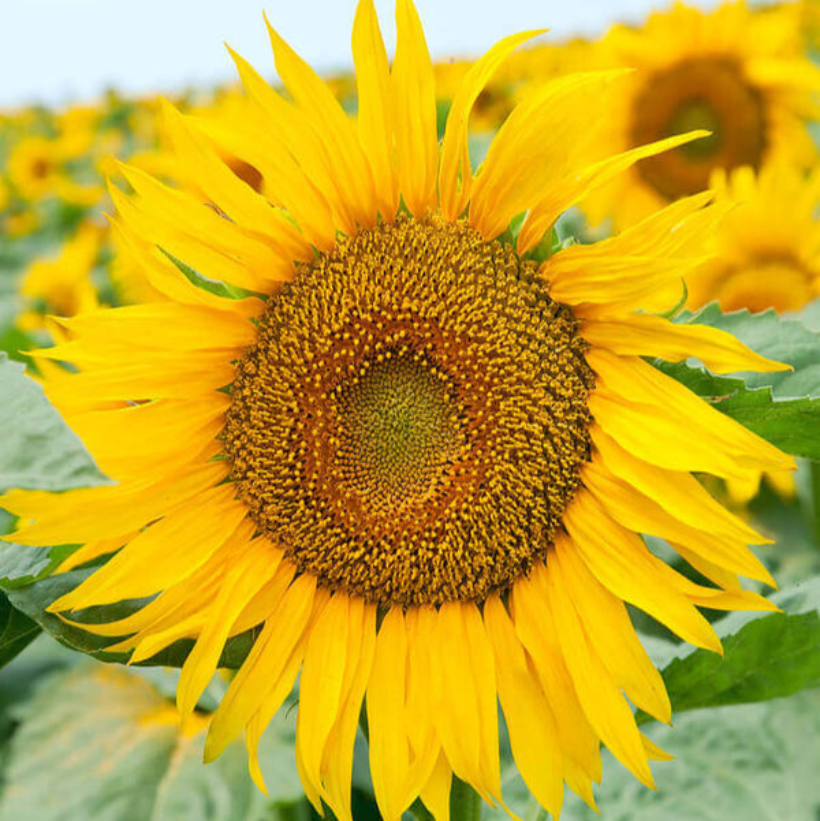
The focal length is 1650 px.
What is the longest dimension of the yellow petal @ (556, 686) in inches? Digits only.
Answer:
3.0
check: width of the flower disc @ (413, 414) < 7 inches? (Y/N)
Answer:
Y
